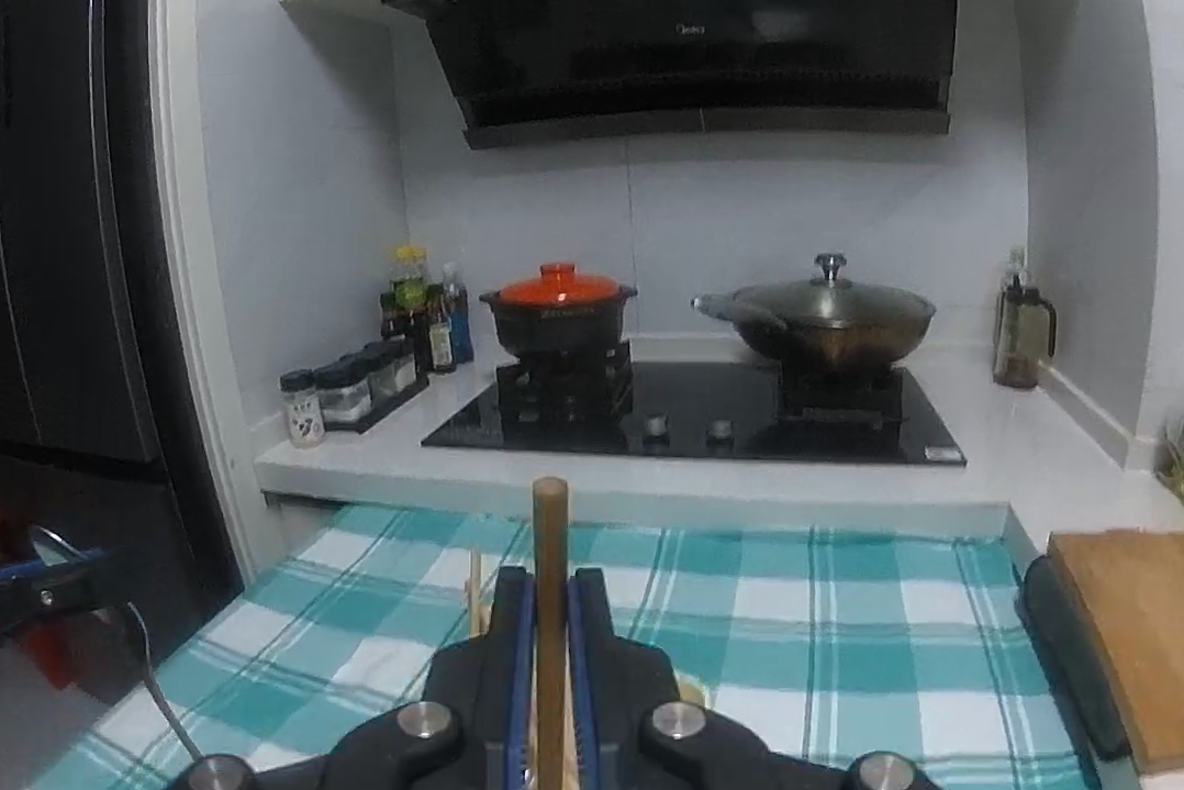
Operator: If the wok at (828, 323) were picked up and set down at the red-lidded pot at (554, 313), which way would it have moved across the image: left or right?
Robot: left
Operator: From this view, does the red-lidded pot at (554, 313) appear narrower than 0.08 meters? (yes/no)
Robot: No.
